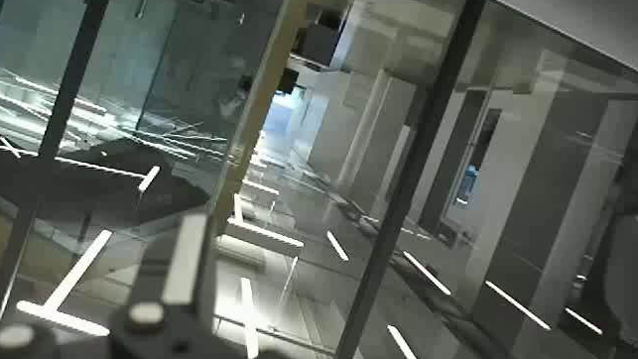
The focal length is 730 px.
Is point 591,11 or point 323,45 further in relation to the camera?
point 323,45

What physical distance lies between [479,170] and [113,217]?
3.019 metres

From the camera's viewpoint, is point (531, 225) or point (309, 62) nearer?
point (309, 62)

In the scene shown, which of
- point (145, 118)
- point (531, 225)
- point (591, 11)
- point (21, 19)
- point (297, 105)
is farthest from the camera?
point (531, 225)

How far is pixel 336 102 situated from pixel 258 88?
2.041 ft

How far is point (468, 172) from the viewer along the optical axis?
6.252 metres

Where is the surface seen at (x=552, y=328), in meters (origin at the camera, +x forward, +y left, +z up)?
(5.740, -1.775, -1.140)

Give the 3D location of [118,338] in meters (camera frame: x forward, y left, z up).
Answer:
(0.111, 0.031, -0.024)

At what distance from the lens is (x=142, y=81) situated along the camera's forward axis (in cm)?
505.7

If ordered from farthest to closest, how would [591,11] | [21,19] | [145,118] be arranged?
1. [145,118]
2. [21,19]
3. [591,11]

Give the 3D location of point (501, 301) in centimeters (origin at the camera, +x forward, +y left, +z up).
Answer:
(604.1, -147.0, -99.0)

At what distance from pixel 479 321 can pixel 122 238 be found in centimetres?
298.8

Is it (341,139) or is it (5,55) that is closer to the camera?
(5,55)

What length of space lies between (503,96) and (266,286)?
245.8 centimetres

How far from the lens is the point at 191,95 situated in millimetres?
5198

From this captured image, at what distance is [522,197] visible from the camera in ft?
19.485

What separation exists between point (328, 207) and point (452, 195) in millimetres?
1271

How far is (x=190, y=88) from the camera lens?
17.000 feet

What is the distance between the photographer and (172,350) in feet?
0.351

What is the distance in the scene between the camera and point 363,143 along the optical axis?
18.514 feet

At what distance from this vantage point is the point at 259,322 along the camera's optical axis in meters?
5.083

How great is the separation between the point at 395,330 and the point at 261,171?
65.08 inches

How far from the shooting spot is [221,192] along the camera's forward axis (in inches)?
212.53
